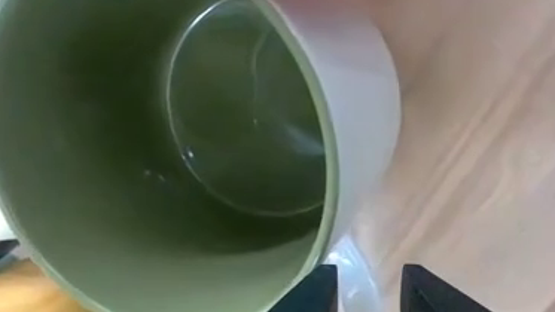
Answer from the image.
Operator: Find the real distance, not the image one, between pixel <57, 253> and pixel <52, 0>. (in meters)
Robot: About 0.067 meters
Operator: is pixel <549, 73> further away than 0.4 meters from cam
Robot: No
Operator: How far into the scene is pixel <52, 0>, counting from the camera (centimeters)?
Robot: About 13.7 centimeters
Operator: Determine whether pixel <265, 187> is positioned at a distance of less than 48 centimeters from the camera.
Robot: Yes
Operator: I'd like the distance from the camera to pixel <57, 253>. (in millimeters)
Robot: About 138 millimeters
